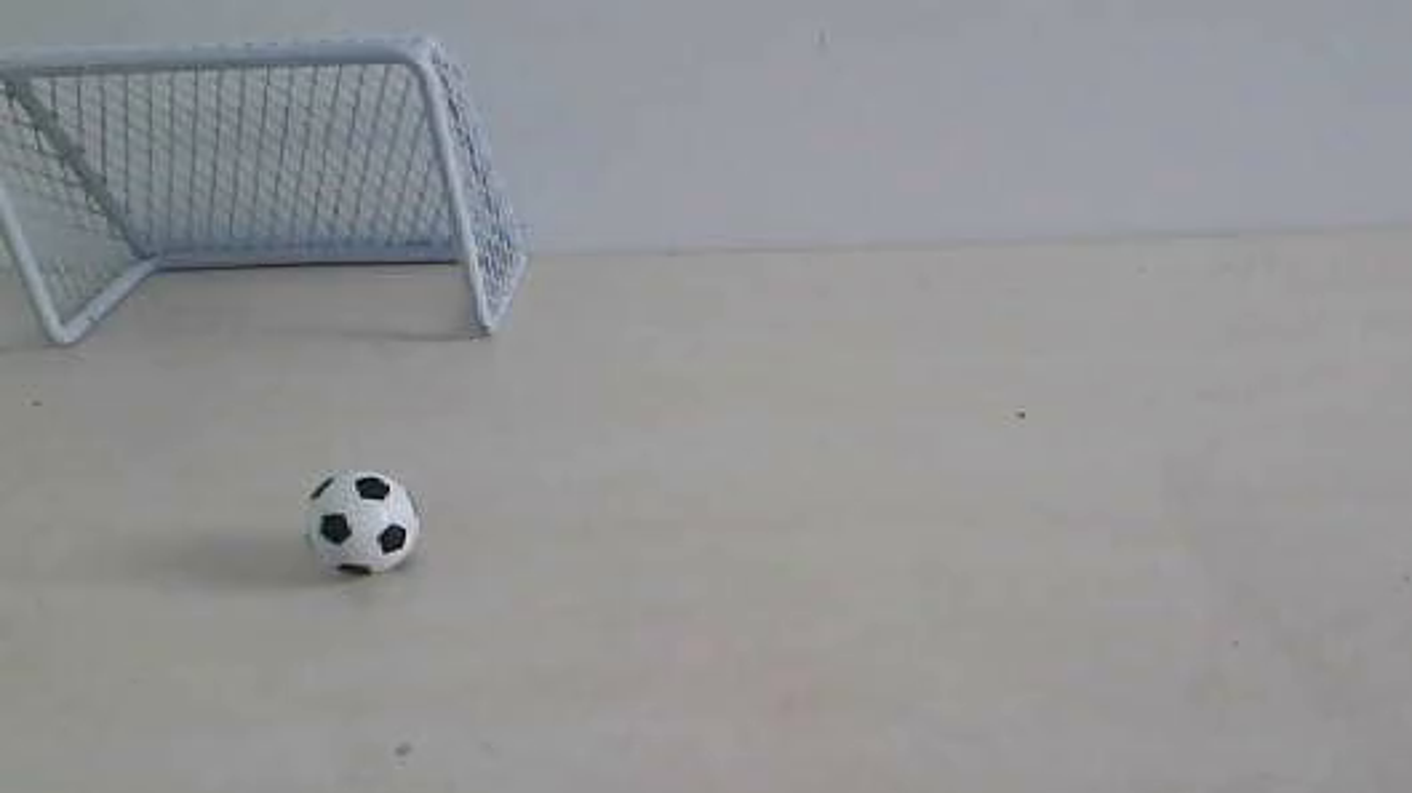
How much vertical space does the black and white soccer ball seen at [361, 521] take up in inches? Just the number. 1.4
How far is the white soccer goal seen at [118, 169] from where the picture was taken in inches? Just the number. 24.6
